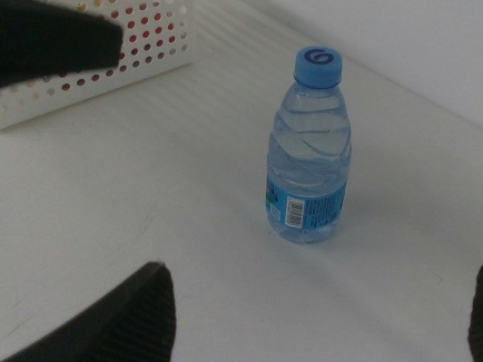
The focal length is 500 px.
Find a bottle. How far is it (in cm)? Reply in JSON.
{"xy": [308, 152], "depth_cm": 35.8}
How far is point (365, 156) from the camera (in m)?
0.51
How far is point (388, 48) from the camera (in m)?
0.61
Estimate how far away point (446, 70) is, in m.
0.57
